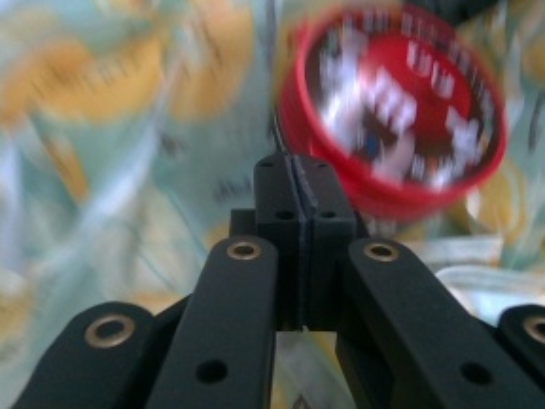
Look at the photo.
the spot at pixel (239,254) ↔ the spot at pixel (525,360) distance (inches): 1.8
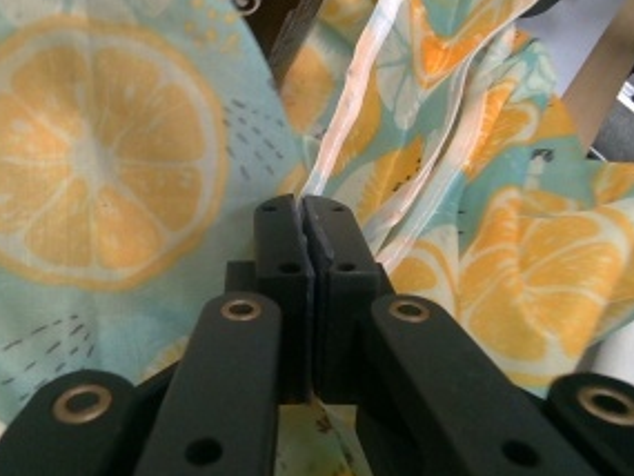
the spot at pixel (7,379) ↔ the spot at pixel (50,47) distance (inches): 3.0
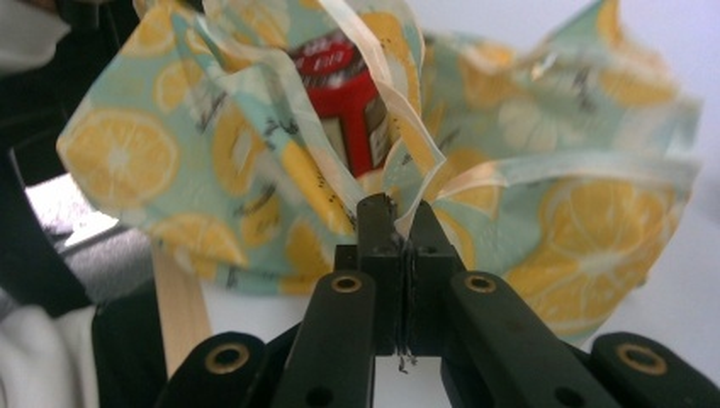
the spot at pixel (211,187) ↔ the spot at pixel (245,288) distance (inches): 2.3
